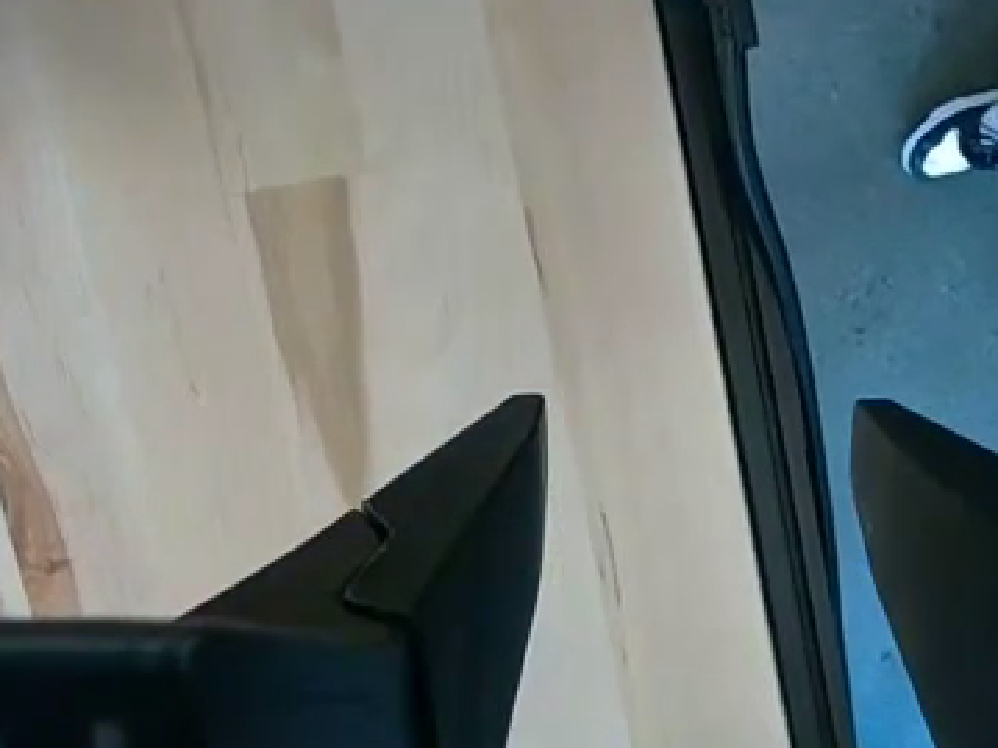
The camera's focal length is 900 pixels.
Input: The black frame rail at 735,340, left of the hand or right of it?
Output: right
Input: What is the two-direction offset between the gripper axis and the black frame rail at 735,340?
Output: 2.8 cm right; 5.8 cm down
